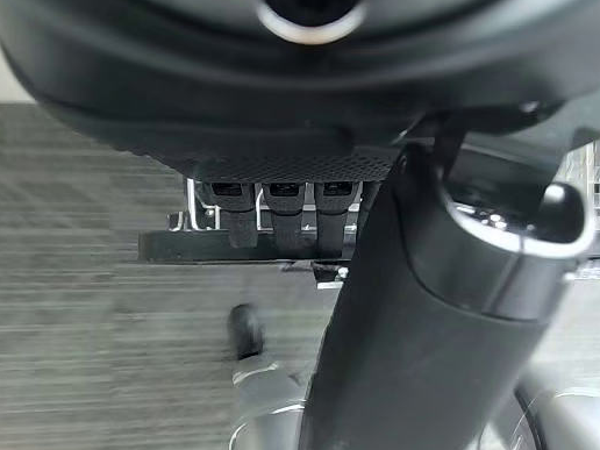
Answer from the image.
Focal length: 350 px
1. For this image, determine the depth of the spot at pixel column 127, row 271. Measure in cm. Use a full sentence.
The spot at pixel column 127, row 271 has a depth from the camera of 69 cm.
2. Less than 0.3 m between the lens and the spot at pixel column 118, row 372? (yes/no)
no
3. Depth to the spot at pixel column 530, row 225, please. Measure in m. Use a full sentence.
The camera is separated from the spot at pixel column 530, row 225 by 0.05 m.
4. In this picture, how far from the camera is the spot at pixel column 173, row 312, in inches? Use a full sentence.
The distance from the camera to the spot at pixel column 173, row 312 is 27 in.
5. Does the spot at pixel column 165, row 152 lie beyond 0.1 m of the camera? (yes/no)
no
